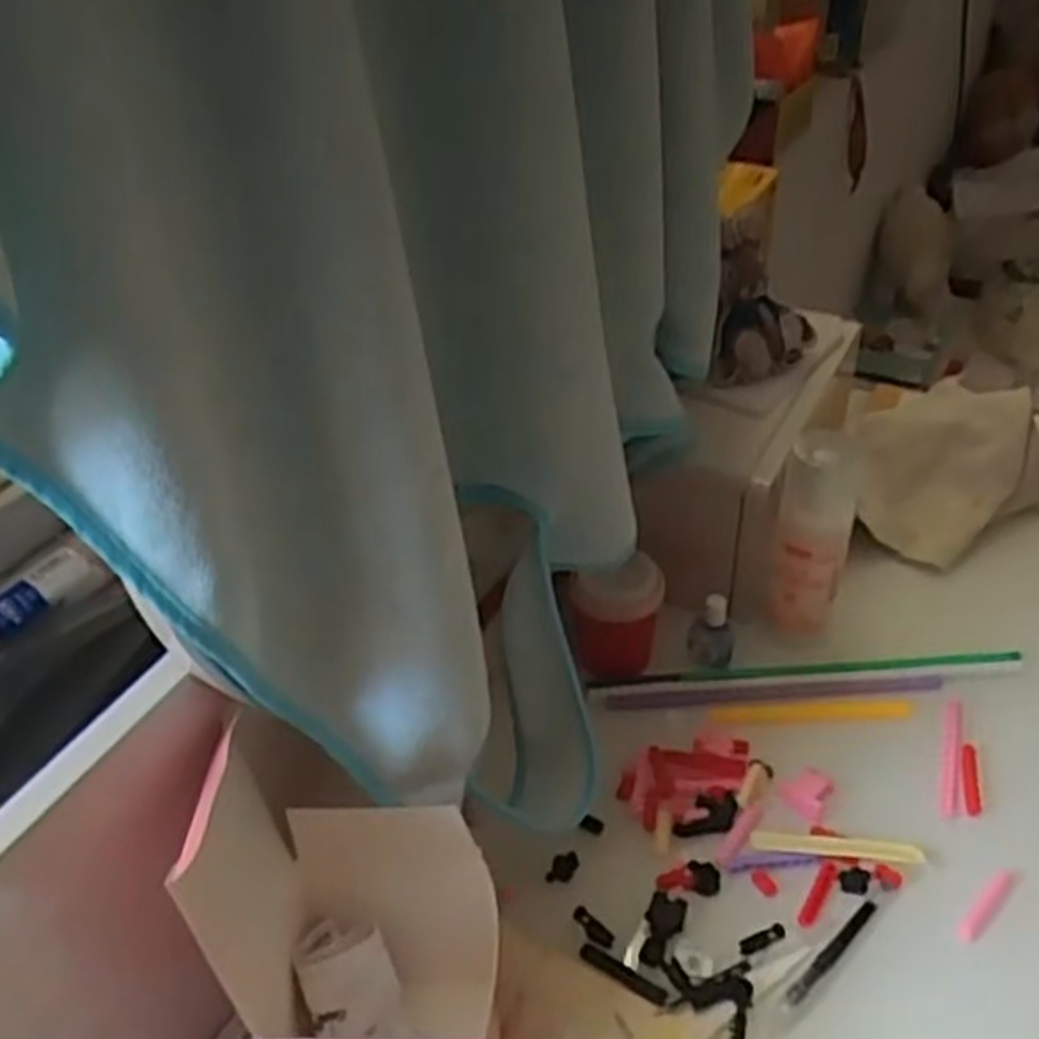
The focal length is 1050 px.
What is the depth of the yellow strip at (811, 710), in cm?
66.5
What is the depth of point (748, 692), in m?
0.677
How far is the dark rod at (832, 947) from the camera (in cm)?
53.3
